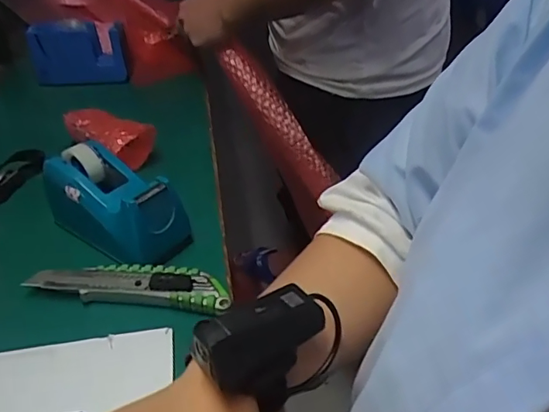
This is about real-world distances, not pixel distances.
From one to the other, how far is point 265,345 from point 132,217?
195 mm

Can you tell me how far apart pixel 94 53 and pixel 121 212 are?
444 mm

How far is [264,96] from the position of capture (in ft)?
2.333

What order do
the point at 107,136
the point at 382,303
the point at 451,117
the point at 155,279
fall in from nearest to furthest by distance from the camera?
the point at 451,117 → the point at 382,303 → the point at 155,279 → the point at 107,136

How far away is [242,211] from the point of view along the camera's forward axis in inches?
53.03

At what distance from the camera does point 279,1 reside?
22.57 inches

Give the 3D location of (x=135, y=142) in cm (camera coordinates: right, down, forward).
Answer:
(-15.1, -7.0, 55.2)

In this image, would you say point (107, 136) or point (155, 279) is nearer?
point (155, 279)

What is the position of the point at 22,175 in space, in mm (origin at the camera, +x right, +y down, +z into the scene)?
(-280, -34, 569)

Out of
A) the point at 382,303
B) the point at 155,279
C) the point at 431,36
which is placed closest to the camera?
the point at 382,303

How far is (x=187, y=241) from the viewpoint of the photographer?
1.492ft

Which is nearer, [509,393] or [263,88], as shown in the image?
[509,393]

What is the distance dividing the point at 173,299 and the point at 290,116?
1.284 feet

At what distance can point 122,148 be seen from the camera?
550 millimetres

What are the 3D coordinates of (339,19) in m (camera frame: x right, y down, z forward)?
(0.084, -0.239, 0.637)

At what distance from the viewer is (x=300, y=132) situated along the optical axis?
715 mm

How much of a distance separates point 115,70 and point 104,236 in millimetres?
391

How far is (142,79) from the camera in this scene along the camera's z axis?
2.732 ft

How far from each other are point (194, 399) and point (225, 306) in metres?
0.127

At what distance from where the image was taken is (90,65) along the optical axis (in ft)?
2.472

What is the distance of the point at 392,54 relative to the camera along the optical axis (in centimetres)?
67.3

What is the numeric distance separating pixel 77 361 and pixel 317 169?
1.435 feet

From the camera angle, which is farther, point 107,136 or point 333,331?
point 107,136
